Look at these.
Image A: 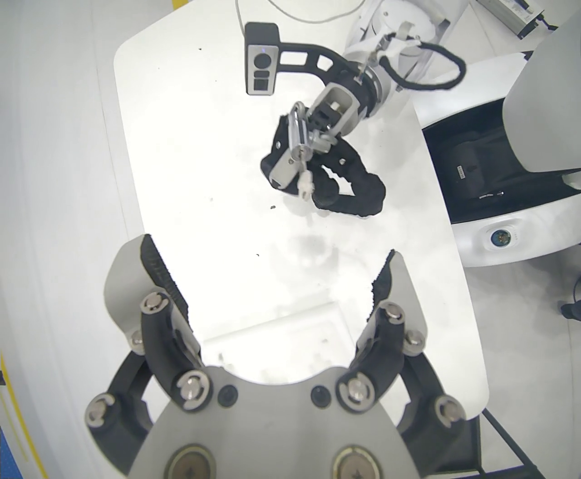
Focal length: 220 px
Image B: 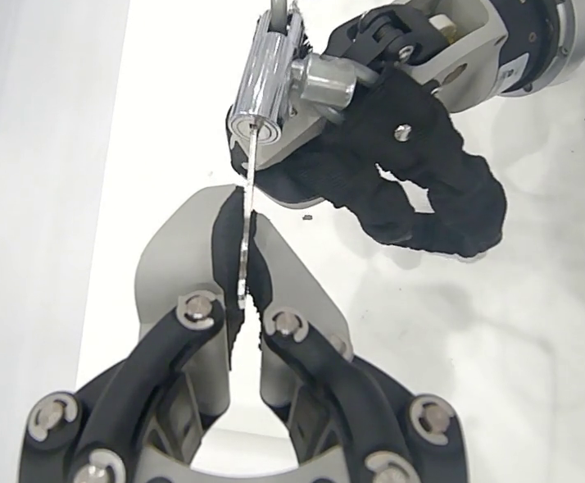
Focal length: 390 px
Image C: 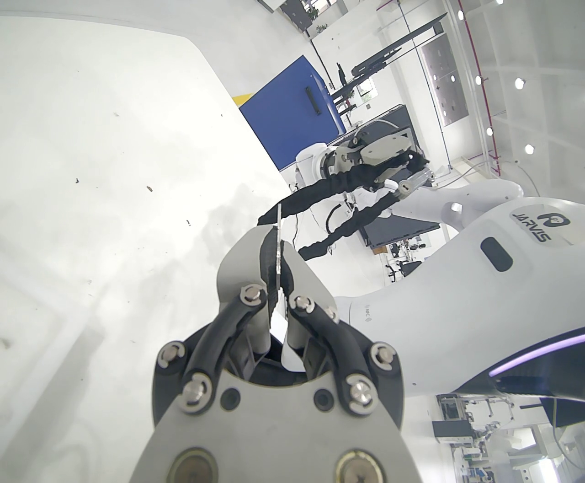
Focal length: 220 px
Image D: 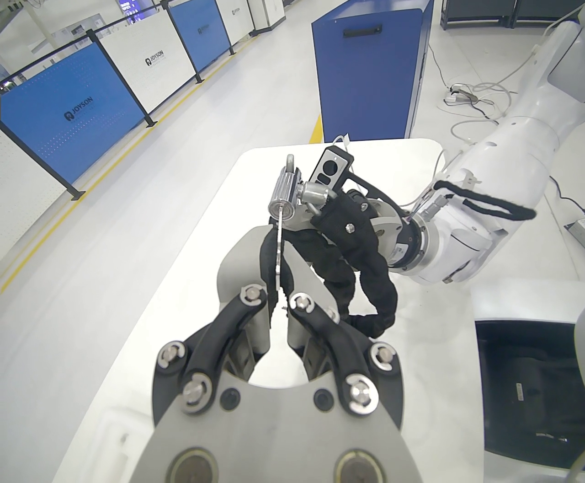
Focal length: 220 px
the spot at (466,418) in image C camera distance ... 403.3 cm
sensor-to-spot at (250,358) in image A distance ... 39.9 cm
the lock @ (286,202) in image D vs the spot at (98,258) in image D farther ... The spot at (98,258) in image D
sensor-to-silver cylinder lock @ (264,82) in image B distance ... 13.1 cm
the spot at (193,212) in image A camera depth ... 46.5 cm
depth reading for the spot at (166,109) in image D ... 317.3 cm
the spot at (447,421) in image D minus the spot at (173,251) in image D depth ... -121.1 cm
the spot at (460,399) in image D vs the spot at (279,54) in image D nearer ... The spot at (460,399) in image D
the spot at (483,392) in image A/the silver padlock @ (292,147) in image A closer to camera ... The silver padlock @ (292,147) in image A
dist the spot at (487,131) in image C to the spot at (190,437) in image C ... 696.7 cm
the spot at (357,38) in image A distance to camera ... 25.5 cm
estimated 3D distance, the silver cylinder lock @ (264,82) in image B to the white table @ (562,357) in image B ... 30.6 cm
